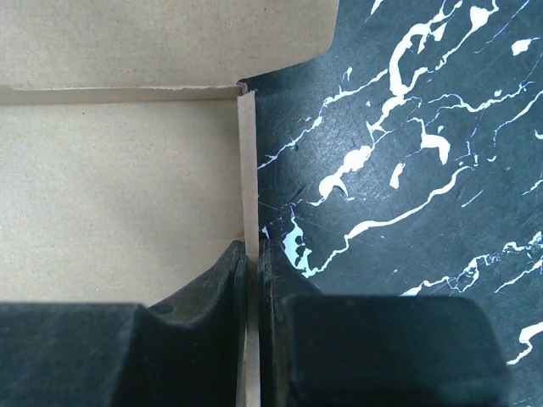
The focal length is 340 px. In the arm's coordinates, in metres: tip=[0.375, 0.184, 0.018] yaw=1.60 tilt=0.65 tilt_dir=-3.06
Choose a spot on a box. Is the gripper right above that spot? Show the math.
Box: pixel (129, 133)
Where the gripper would land: (253, 244)
Error right in the image ≈ -0.052 m
Error up in the image ≈ 0.048 m
Image right, in the arm's axes = (cos(yaw), sin(yaw)) = (cos(1.60), sin(1.60)) = (-0.029, 1.000)
Image up, in the arm's axes = (-sin(yaw), cos(yaw)) = (-1.000, -0.029)
Move = error right × image right + error up × image up = -0.052 × (-0.029, 1.000) + 0.048 × (-1.000, -0.029) = (-0.046, -0.053) m
New position = tip + move = (0.375, 0.184) + (-0.046, -0.053) = (0.329, 0.131) m
Length of the move = √((-0.046)² + (-0.053)²) = 0.070 m
Lined up (within 0.02 m)? 0.070 ≥ 0.02, so no
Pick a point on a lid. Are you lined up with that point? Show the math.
Lid: pixel (63, 44)
Where the gripper would land: (253, 244)
Error right in the image ≈ -0.071 m
Error up in the image ≈ 0.080 m
Image right, in the arm's axes = (cos(yaw), sin(yaw)) = (cos(1.60), sin(1.60)) = (-0.029, 1.000)
Image up, in the arm's axes = (-sin(yaw), cos(yaw)) = (-1.000, -0.029)
Move = error right × image right + error up × image up = -0.071 × (-0.029, 1.000) + 0.080 × (-1.000, -0.029) = (-0.078, -0.073) m
New position = tip + move = (0.375, 0.184) + (-0.078, -0.073) = (0.297, 0.111) m
Length of the move = √((-0.078)² + (-0.073)²) = 0.107 m
Lined up (within 0.02 m)? 0.107 ≥ 0.02, so no
